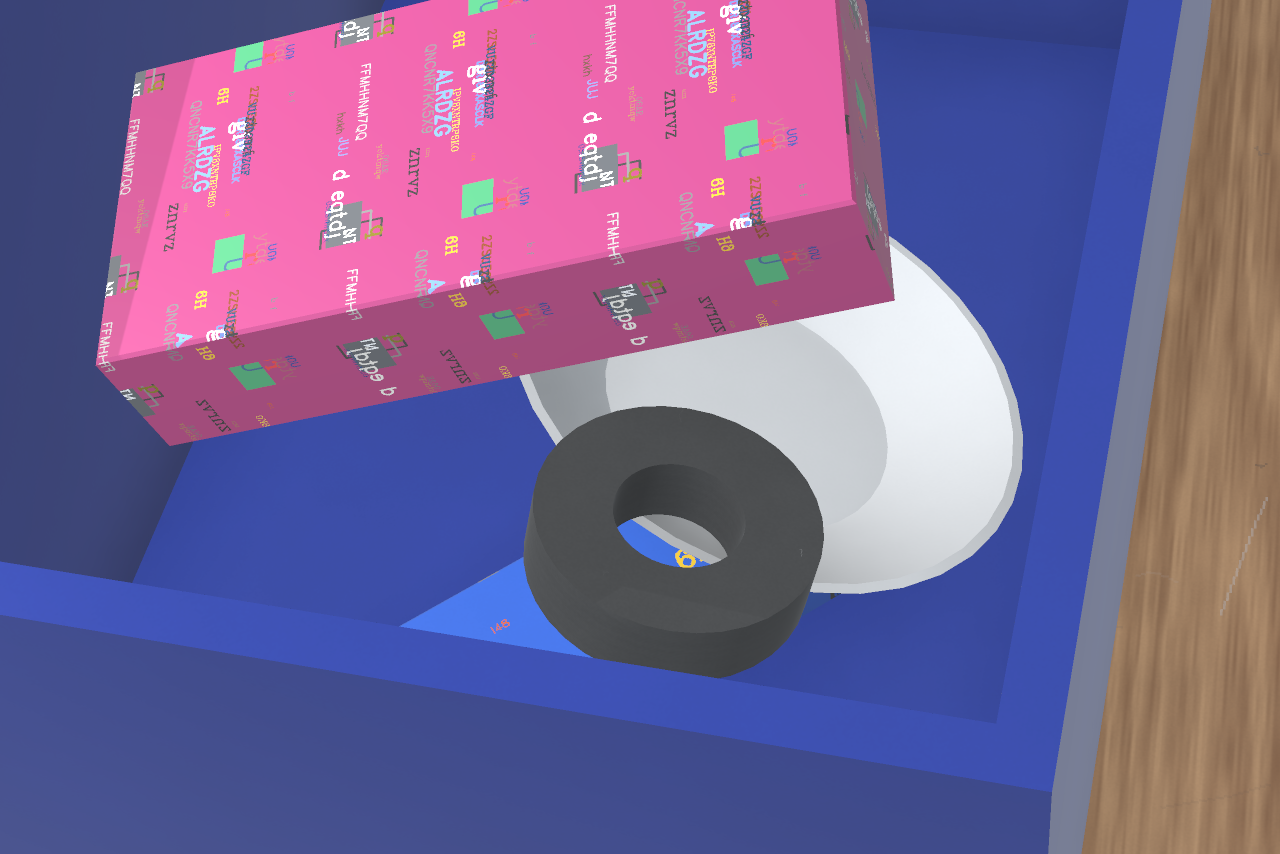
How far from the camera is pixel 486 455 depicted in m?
0.713

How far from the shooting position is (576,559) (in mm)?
537

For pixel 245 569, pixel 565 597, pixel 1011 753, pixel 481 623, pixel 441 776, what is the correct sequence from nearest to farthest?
pixel 1011 753 < pixel 441 776 < pixel 565 597 < pixel 481 623 < pixel 245 569

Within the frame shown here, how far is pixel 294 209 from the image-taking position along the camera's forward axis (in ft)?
1.715

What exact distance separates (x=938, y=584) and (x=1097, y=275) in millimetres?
229

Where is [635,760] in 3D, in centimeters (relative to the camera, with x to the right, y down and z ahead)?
(-0.1, 6.0, 41.7)

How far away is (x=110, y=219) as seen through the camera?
25.80 inches

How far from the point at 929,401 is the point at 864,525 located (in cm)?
5.2

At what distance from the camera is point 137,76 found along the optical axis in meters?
0.563

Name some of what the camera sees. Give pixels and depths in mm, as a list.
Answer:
- box [485,200]: 506 mm

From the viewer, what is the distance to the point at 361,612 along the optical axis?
26.94 inches

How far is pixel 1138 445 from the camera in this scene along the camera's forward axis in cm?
62.5

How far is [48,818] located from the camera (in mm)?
515

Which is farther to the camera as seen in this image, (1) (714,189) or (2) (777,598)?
(2) (777,598)

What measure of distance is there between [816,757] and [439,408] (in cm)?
34.5

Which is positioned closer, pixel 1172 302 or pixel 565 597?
pixel 565 597

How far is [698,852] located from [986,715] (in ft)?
0.705

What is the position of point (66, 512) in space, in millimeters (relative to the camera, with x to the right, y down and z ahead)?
(-161, 24, 653)
